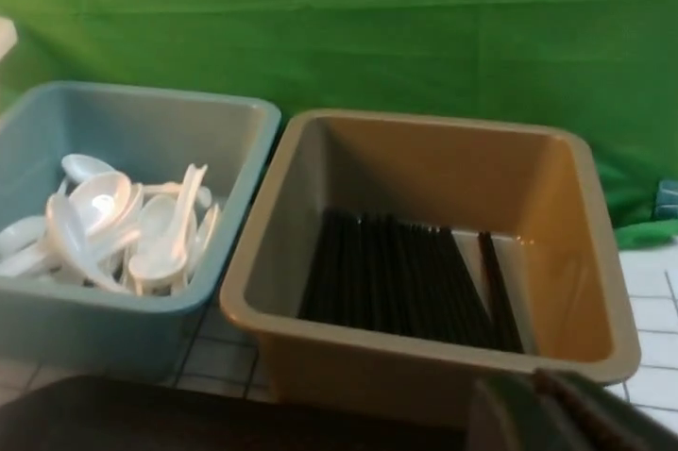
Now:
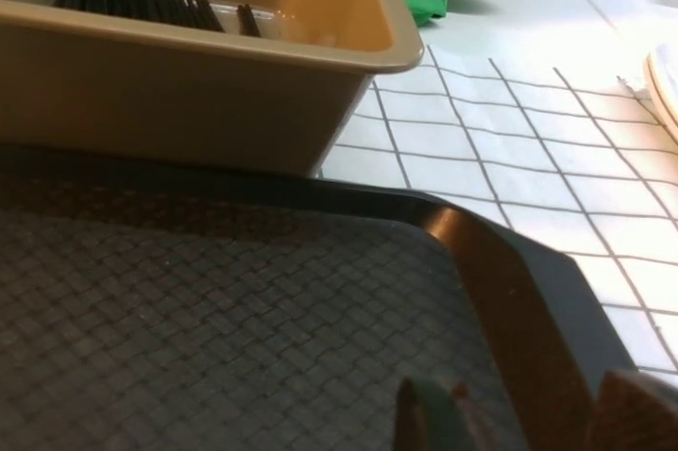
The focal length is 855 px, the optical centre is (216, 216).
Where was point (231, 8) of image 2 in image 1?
[472, 235]
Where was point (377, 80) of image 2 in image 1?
hidden
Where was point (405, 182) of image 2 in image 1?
hidden
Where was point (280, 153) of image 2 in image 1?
hidden
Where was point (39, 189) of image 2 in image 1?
[311, 447]
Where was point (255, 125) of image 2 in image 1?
hidden
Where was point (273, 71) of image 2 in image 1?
[503, 375]
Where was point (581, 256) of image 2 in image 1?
out of view
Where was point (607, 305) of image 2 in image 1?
out of view
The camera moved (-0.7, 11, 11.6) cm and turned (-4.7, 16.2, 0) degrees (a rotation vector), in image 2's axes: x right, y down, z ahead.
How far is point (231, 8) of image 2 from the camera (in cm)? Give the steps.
Same point in image 1: (472, 235)
Lens distortion: small
Corrected for the turn = (472, 235) rotated by (4.7, -16.2, 0) degrees = (223, 165)
Disparity in y = 165 − 8 = 157 px
Pixels from centre = 165 − 216 = -51 px
Depth = (focal length × move down − pixels from centre × move ahead) ÷ disparity = (855 × 11 − (-51) × 11.6) ÷ 157 = (9405 − (-591.6)) ÷ 157 = 9996.6 ÷ 157 = 63.7 cm
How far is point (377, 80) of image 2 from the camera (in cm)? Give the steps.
Same point in image 1: hidden, so can't triangulate
Depth by eye ≈ 57.7 cm
